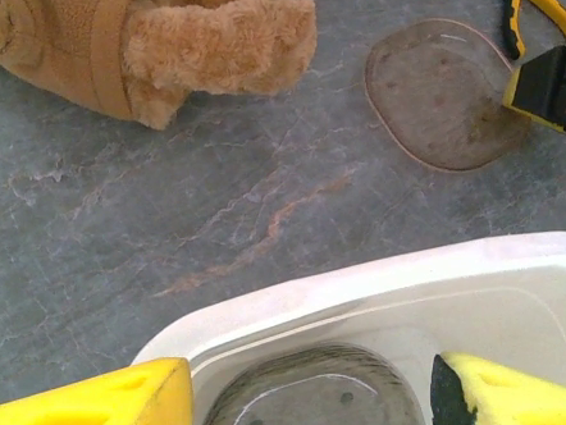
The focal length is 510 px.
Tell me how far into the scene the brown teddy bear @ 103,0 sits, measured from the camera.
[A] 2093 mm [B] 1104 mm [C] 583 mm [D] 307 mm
[D] 307 mm
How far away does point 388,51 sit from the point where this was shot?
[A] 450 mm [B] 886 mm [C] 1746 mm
[A] 450 mm
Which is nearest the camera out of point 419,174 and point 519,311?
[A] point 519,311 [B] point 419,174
[A] point 519,311
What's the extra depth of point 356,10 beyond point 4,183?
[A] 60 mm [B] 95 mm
[B] 95 mm
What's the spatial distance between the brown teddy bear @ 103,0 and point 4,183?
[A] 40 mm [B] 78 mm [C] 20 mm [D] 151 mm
[D] 151 mm
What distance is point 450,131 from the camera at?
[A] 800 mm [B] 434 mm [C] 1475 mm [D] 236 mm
[B] 434 mm
